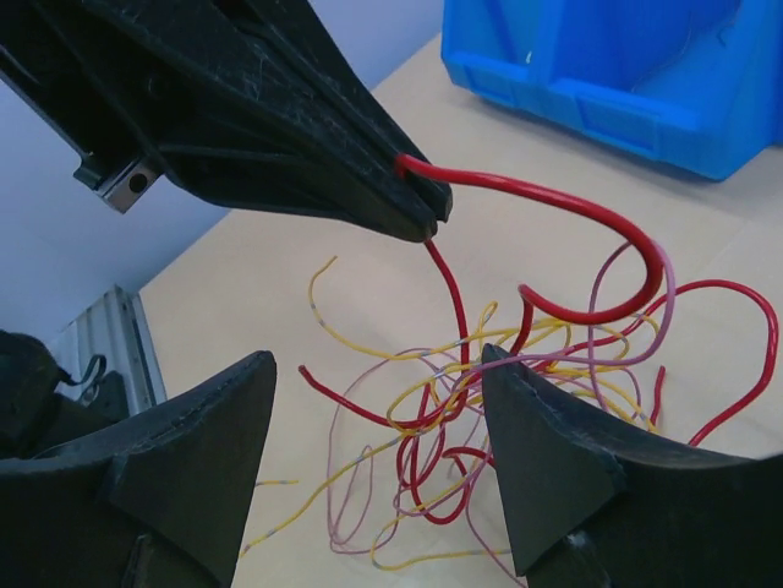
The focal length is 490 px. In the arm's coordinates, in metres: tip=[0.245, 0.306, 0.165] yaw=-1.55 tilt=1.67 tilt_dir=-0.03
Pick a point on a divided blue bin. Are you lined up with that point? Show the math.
Divided blue bin: pixel (667, 80)
Spot straight below the gripper: (516, 526)
Error right in the image ≈ 0.191 m
Error up in the image ≈ 0.302 m
Image right, in the arm's axes = (cos(yaw), sin(yaw)) = (cos(-1.55), sin(-1.55)) = (0.021, -1.000)
Image up, in the arm's axes = (-sin(yaw), cos(yaw)) = (1.000, 0.021)
Move = error right × image right + error up × image up = 0.191 × (0.021, -1.000) + 0.302 × (1.000, 0.021) = (0.306, -0.185) m
New position = tip + move = (0.245, 0.306) + (0.306, -0.185) = (0.551, 0.121) m
Length of the move = √(0.306² + (-0.185)²) = 0.358 m
Lined up (within 0.02 m)? 0.358 ≥ 0.02, so no
